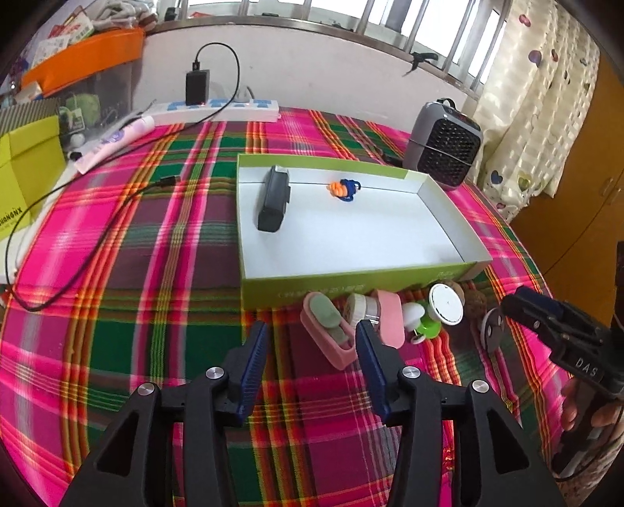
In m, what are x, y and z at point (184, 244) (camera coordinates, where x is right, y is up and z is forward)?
(-0.102, 0.016, 0.172)

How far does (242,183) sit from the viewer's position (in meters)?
0.231

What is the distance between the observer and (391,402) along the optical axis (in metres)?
0.068

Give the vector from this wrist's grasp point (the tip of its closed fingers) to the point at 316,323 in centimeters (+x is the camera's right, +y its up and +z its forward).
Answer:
(0.3, 0.1, 0.8)

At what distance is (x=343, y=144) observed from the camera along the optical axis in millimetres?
358

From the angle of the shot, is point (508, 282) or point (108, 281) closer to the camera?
point (108, 281)

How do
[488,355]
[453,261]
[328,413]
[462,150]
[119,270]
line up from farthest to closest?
[462,150]
[453,261]
[488,355]
[119,270]
[328,413]

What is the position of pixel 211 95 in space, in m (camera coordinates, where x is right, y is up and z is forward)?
(-0.236, 0.399, 0.423)

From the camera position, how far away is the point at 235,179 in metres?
0.233

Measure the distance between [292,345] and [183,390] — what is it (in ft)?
0.274

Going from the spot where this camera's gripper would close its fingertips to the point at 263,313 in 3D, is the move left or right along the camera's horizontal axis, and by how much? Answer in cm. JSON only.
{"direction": "left", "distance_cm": 3.2}

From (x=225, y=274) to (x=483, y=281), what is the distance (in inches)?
10.59

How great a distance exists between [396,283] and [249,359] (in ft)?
0.412

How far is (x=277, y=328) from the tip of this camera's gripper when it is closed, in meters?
0.030

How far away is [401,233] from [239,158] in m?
0.180

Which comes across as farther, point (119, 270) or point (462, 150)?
point (462, 150)

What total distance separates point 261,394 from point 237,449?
3.8cm

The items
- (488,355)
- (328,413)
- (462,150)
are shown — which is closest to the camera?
(328,413)

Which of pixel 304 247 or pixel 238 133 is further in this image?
pixel 238 133

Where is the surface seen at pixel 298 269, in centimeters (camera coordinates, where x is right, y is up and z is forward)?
(-1.0, -0.3, 18.1)

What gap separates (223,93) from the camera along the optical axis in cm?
42.9

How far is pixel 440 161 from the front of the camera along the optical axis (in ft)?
0.966

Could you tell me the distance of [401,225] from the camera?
0.246m

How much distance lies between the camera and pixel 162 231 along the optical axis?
0.574 feet

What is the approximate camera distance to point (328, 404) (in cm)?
12.7

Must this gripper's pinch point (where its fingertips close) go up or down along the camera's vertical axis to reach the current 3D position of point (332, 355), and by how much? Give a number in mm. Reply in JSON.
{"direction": "down", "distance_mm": 18}

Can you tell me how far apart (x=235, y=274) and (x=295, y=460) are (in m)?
0.130
